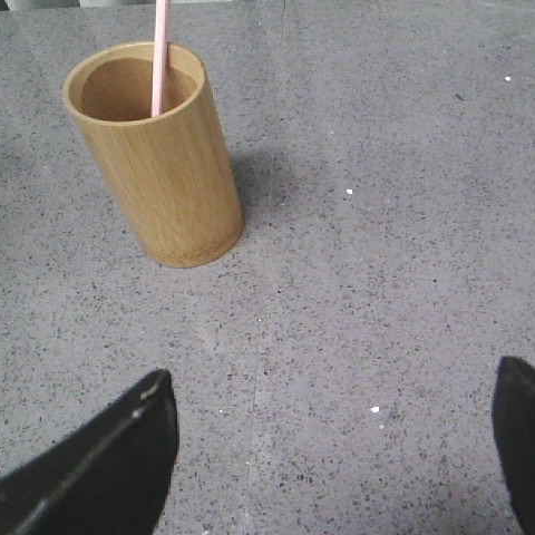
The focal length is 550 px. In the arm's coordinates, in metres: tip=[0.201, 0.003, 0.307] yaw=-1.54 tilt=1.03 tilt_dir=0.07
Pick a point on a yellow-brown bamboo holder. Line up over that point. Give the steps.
Yellow-brown bamboo holder: at (164, 164)
Where the gripper would land: below the picture
Gap right in the picture ≈ -0.106 m
Gap up in the picture ≈ 0.189 m
Picture right, in the arm's axes = (cos(yaw), sin(yaw)) = (cos(-1.54), sin(-1.54)) = (0.031, -1.000)
Picture up, in the arm's axes = (-sin(yaw), cos(yaw)) = (1.000, 0.031)
Move = gap right · picture right + gap up · picture up = -0.106 · (0.031, -1.000) + 0.189 · (1.000, 0.031) = (0.186, 0.112) m
New position = tip + move = (0.201, 0.003) + (0.186, 0.112) = (0.387, 0.115) m
Distance to move = √(0.186² + 0.112²) = 0.217 m
Lined up already (within 0.02 m)? 0.217 ≥ 0.02, so no
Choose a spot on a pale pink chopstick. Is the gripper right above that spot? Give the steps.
Pale pink chopstick: at (159, 28)
Where the gripper would land: below the picture
Gap right in the picture ≈ -0.108 m
Gap up in the picture ≈ 0.261 m
Picture right, in the arm's axes = (cos(yaw), sin(yaw)) = (cos(-1.54), sin(-1.54)) = (0.031, -1.000)
Picture up, in the arm's axes = (-sin(yaw), cos(yaw)) = (1.000, 0.031)
Move = gap right · picture right + gap up · picture up = -0.108 · (0.031, -1.000) + 0.261 · (1.000, 0.031) = (0.258, 0.116) m
New position = tip + move = (0.201, 0.003) + (0.258, 0.116) = (0.459, 0.119) m
Distance to move = √(0.258² + 0.116²) = 0.283 m
Lined up (within 0.02 m)? 0.283 ≥ 0.02, so no
